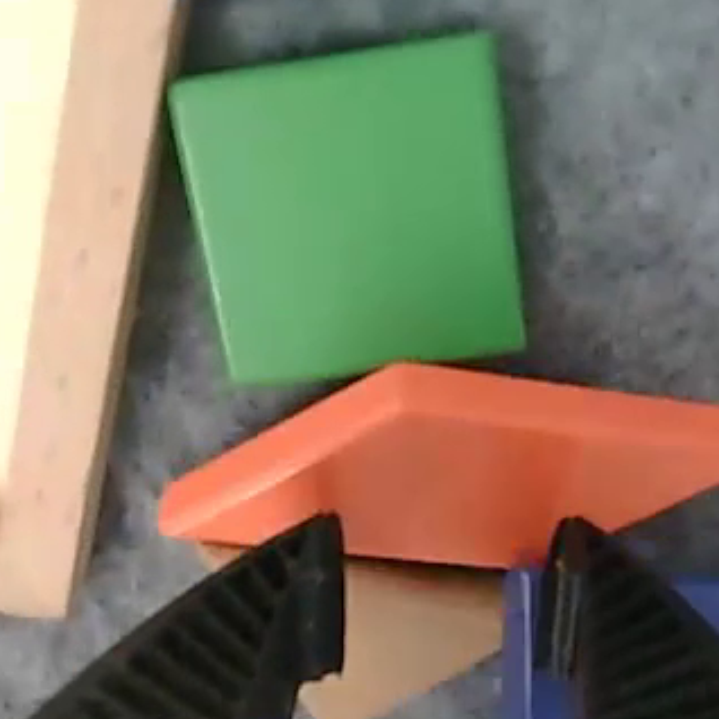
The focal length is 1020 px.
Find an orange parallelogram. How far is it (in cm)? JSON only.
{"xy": [439, 464], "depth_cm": 11.5}
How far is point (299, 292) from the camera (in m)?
0.118
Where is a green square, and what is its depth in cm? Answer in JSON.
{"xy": [344, 175], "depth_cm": 11.4}
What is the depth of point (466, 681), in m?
0.145
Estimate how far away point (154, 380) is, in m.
0.131
